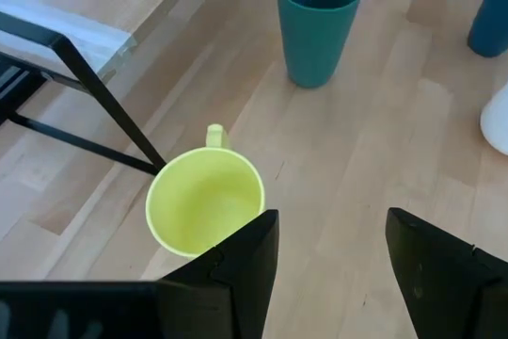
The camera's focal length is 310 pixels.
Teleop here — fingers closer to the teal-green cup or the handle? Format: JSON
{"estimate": "handle"}

